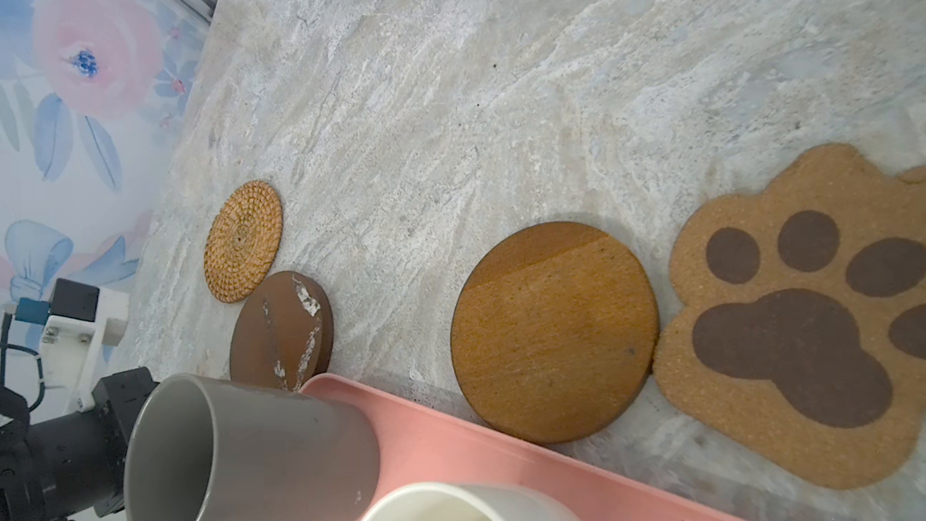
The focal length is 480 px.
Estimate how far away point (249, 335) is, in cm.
40.1
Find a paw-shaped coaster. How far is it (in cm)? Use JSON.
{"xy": [858, 316], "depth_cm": 18.3}
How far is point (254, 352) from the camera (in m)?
0.392
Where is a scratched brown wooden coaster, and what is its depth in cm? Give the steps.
Pixel: (552, 327)
Endpoints: (519, 436), (589, 226)
Size in the image = √((589 - 519)² + (436 - 226)²) = 221 px
Physical size ≈ 10.7 cm
Distance from the camera = focal length × physical size / size in the image = 480 × 10.7 / 221 = 23.2 cm
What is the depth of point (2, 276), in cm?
53.0
